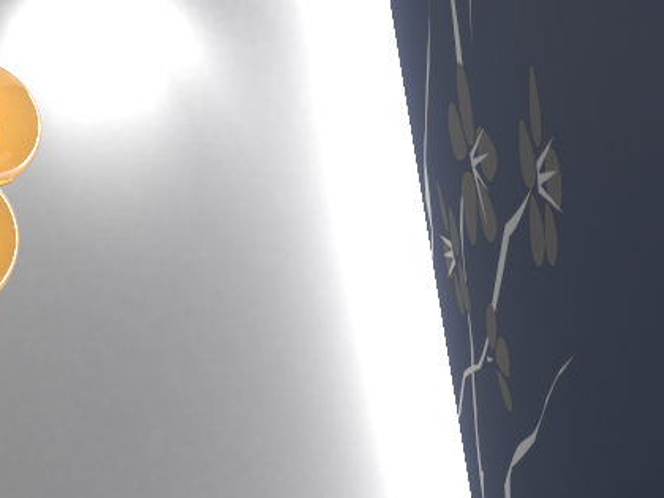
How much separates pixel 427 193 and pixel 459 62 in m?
1.21

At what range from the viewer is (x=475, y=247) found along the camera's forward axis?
17.3 feet

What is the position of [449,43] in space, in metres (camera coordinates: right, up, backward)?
(0.43, 0.74, -5.15)

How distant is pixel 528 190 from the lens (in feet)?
14.0

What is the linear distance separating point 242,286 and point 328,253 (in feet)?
1.41

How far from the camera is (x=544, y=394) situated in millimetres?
4490

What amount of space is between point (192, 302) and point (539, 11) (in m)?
3.10

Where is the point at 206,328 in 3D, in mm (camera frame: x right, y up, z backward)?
(-586, -370, -6541)

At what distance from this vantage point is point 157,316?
653cm

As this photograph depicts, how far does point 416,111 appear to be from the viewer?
20.1ft

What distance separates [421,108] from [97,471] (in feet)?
7.36

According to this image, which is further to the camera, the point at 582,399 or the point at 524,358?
the point at 524,358

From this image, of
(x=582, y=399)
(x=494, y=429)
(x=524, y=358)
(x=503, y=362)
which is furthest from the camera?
(x=494, y=429)

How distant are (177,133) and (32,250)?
0.86 metres

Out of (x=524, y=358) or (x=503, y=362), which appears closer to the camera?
(x=524, y=358)

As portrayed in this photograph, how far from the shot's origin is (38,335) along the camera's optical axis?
6.48m

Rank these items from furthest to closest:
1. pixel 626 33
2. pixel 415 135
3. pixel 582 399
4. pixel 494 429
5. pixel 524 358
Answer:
pixel 415 135, pixel 494 429, pixel 524 358, pixel 582 399, pixel 626 33

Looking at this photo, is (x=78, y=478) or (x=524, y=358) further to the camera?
(x=78, y=478)

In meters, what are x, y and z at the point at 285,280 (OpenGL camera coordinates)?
(-0.22, -0.15, -6.58)

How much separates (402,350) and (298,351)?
49 cm

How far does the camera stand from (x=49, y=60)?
6.54m

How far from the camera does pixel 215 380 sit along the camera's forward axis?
6535 mm

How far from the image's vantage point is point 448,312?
6.12 metres
